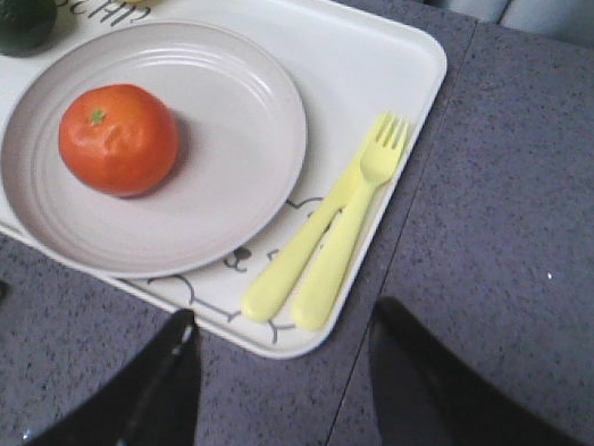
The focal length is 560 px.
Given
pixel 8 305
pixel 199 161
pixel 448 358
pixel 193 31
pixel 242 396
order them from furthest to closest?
pixel 193 31
pixel 199 161
pixel 8 305
pixel 242 396
pixel 448 358

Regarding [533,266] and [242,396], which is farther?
[533,266]

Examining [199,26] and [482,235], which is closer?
[482,235]

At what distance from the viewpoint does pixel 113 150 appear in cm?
31.8

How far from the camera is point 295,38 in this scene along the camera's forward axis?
42.3 cm

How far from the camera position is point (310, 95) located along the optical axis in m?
0.402

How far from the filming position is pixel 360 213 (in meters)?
0.350

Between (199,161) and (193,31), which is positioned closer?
(199,161)

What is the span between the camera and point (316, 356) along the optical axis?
0.326 m

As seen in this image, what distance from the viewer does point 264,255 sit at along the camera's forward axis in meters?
0.349

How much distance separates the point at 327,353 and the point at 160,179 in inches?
5.80

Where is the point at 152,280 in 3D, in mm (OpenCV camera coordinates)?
(-88, 35, 342)

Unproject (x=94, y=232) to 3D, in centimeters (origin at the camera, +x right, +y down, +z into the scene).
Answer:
(-12.9, 0.6, 35.5)

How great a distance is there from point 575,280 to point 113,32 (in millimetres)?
349

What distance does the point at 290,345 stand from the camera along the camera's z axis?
32.2 cm

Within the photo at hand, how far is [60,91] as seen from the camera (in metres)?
0.386

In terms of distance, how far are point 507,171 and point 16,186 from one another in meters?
0.318

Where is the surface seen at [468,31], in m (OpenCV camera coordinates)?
(0.132, -0.148, 0.430)

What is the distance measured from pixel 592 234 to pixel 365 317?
0.507ft

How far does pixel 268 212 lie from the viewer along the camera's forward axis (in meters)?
0.352

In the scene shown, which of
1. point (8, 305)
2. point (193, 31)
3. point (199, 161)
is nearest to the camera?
point (8, 305)

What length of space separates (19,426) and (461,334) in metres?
0.252

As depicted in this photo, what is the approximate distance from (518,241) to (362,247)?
10.1 centimetres
